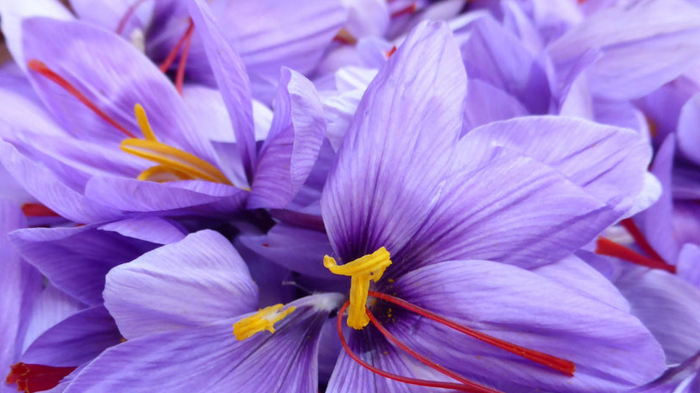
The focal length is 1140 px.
Between the yellow stamen near (168, 157) and the red saffron thread near (461, 380), the one closer to the camera is the red saffron thread.
In this image, the depth of point (352, 198) is roughly 12.3 cm.
The depth of point (402, 124) is 11.9 cm.
In this image, the depth of point (313, 316) is roughly 13.1 cm.
Relative to the camera, point (514, 250) sits at a depth of 12.2 cm.
A string stretched from the red saffron thread near (461, 380) to the yellow stamen near (168, 157) would measure 4.8 cm.
In the real scene, point (313, 316) and point (402, 124) are separated by 2.5 cm, point to point.
